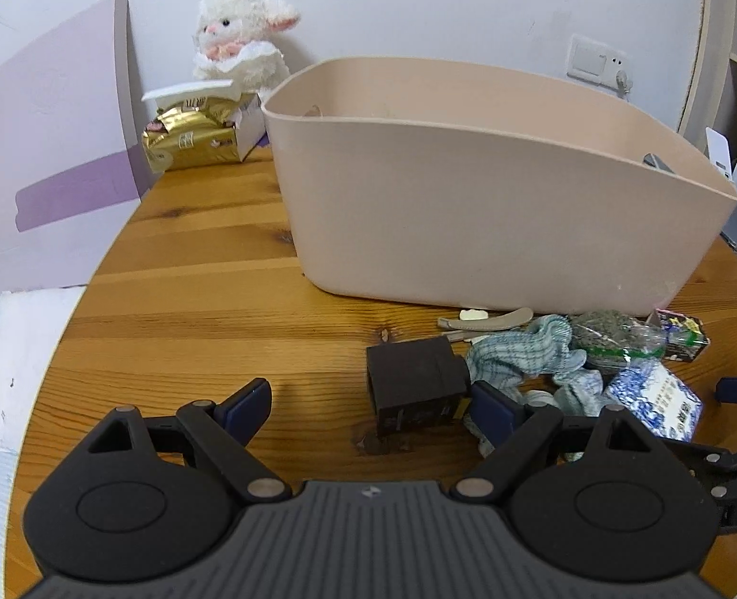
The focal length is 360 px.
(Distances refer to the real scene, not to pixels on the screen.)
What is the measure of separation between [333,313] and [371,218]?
2.96 inches

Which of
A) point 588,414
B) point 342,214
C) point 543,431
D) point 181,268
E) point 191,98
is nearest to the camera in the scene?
point 543,431

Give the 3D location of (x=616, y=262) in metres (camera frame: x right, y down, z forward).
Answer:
(0.136, -0.020, 0.160)

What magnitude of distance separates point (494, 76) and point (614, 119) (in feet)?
0.42

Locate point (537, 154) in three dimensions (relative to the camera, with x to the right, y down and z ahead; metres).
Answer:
(0.067, -0.058, 0.123)

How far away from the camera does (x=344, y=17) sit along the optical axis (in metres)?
0.44

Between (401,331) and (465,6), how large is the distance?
0.57 m

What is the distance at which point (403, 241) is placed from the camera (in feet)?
0.57

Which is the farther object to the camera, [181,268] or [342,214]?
[181,268]

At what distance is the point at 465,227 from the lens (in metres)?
0.16

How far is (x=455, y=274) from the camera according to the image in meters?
0.19

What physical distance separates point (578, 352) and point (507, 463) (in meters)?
0.12

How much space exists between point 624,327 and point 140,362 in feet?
0.97

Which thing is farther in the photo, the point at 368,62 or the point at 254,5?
the point at 254,5

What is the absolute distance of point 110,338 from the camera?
8.02 inches

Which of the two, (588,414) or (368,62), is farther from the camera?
(368,62)

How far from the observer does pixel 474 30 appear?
0.46 m

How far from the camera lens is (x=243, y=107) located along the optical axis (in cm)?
36.6

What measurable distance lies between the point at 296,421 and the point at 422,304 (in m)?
0.10

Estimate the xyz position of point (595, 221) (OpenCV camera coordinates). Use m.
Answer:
(0.109, -0.037, 0.142)

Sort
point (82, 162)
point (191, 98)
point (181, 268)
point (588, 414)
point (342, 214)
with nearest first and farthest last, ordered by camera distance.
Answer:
point (588, 414), point (342, 214), point (181, 268), point (191, 98), point (82, 162)

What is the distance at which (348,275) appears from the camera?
0.20 meters

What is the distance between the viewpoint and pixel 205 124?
351mm
